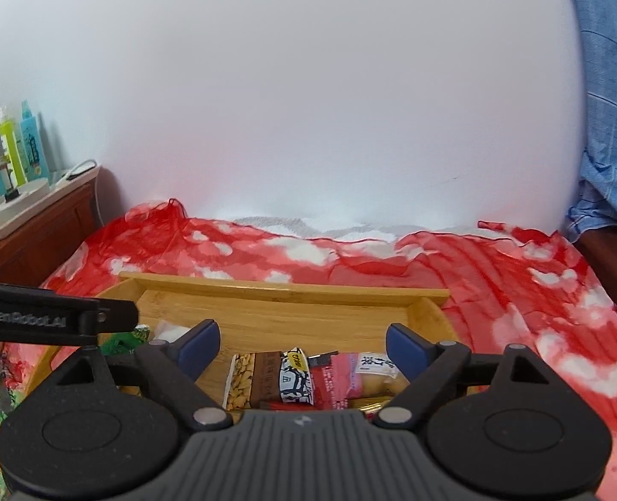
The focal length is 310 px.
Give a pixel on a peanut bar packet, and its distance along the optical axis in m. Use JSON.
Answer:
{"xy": [265, 379], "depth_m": 0.223}

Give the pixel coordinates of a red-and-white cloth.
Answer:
[520,317]

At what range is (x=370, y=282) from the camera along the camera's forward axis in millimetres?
355

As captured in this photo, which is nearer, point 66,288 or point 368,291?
point 368,291

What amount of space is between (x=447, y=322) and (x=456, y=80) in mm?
384

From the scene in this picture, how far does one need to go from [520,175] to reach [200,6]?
62.6 cm

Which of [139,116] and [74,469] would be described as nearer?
[74,469]

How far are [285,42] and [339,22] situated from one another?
0.297ft

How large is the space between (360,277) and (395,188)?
225 mm

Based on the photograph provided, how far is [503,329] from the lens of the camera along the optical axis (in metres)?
0.267

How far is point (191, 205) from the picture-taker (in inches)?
23.40

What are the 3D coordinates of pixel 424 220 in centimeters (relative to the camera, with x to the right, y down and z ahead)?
(20.6, -5.4, 54.0)

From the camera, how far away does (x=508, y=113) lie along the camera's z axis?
0.415m

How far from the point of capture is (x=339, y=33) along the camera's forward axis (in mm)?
401

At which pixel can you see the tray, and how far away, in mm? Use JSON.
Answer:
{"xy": [286, 289], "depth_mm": 315}

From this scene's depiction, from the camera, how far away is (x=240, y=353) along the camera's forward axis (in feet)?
0.861

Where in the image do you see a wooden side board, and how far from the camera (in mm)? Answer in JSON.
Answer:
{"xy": [51, 228], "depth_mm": 423}

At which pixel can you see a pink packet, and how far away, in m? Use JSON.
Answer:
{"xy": [376, 370], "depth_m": 0.214}

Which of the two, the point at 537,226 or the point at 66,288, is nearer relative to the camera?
the point at 66,288

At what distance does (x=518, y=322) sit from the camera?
256 mm

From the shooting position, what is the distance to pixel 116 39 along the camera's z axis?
1.389ft

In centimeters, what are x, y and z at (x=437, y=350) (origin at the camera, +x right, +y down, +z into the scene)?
(4.4, 3.4, 9.8)
